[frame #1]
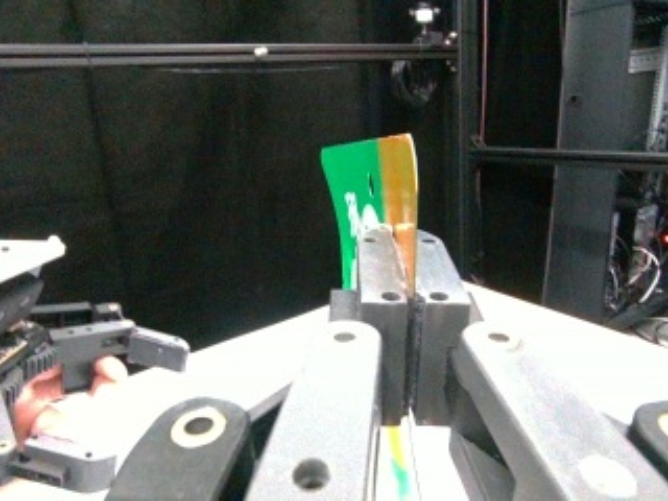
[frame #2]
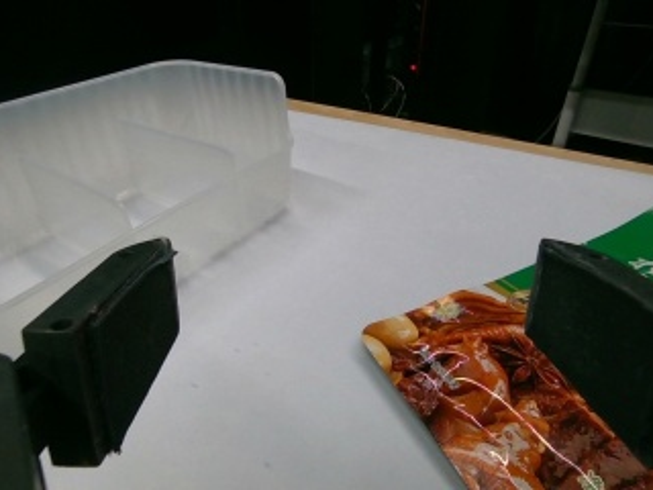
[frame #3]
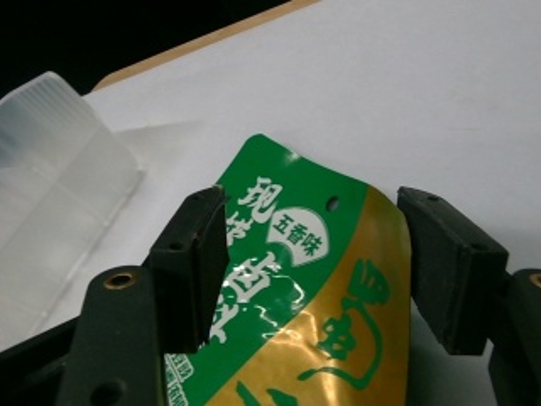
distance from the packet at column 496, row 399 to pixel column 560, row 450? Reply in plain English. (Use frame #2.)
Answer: The distance of the packet at column 496, row 399 from pixel column 560, row 450 is about 27 mm.
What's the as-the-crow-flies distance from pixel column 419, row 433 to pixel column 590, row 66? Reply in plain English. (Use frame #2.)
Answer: Pixel column 419, row 433 and pixel column 590, row 66 sit about 1564 mm from each other.
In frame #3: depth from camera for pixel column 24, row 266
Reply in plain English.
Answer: The estimated depth of pixel column 24, row 266 from the camera is 235 mm.
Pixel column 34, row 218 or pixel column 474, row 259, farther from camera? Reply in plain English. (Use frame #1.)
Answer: Comparing how far pixel column 34, row 218 and pixel column 474, row 259 are from the camera, the farther is pixel column 474, row 259.
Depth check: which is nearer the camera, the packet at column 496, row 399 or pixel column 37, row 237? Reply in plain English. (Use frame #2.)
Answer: Of the packet at column 496, row 399 and pixel column 37, row 237, the camera is closer to the packet at column 496, row 399.
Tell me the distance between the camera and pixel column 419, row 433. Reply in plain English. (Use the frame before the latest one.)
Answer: Pixel column 419, row 433 appears at a camera distance of 183 mm.
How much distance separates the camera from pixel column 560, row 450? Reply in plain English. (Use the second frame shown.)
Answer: Pixel column 560, row 450 is at a depth of 162 mm.
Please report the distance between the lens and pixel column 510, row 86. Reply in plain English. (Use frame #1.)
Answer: Pixel column 510, row 86 sits 1332 mm from the camera.
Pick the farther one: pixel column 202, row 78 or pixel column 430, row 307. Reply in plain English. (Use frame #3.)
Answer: Between pixel column 202, row 78 and pixel column 430, row 307, the object deeper in the scene is pixel column 202, row 78.
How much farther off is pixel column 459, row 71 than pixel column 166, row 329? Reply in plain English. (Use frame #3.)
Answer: Along the optical axis, pixel column 459, row 71 is offset behind pixel column 166, row 329 by 104 mm.
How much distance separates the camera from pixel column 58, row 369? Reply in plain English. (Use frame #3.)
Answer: The estimated depth of pixel column 58, row 369 from the camera is 66 mm.
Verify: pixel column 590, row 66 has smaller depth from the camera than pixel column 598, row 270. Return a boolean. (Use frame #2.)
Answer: False
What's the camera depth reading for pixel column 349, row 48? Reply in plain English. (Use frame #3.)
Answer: From where the picture was taken, pixel column 349, row 48 is about 248 mm away.
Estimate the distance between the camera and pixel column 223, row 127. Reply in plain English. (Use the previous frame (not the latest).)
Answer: The camera's distance to pixel column 223, row 127 comes out to 342 mm.
